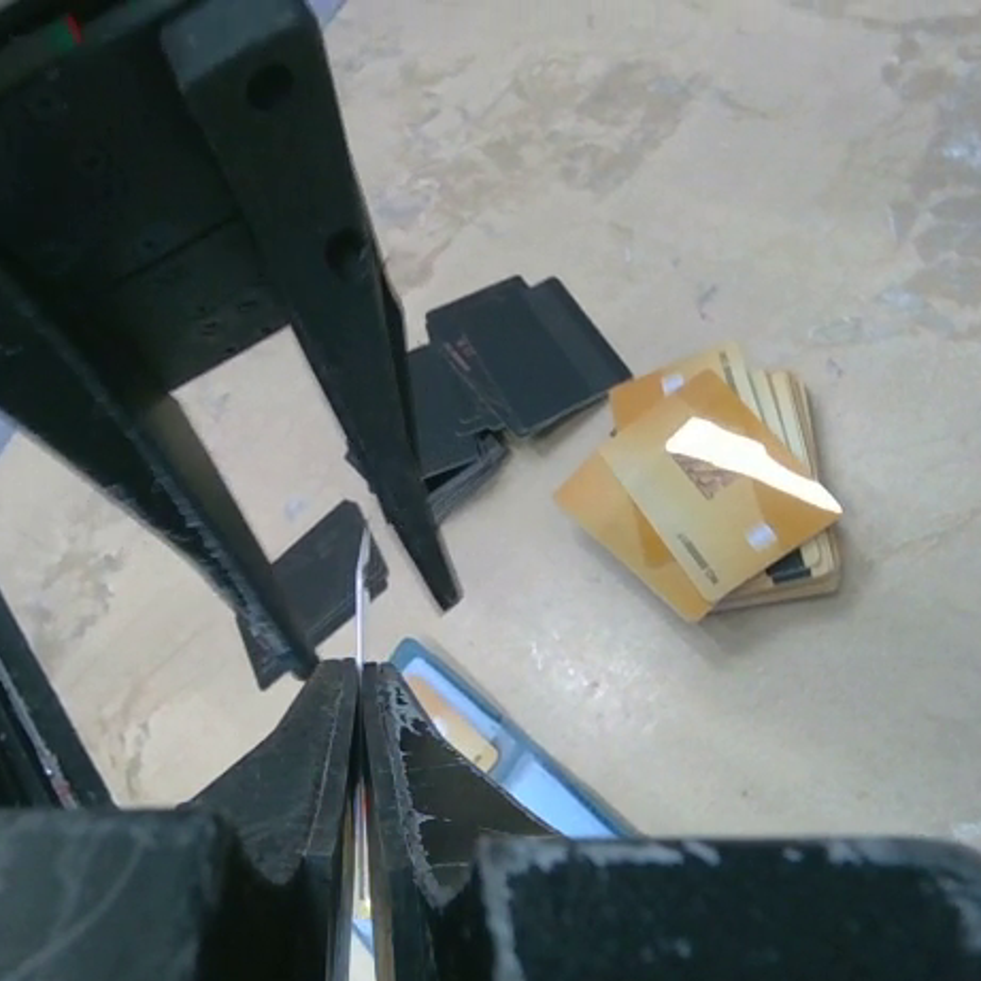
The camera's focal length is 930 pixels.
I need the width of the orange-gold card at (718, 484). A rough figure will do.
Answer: That'd be about 5 cm.
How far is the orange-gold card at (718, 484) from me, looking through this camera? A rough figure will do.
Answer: It's 34 cm away.
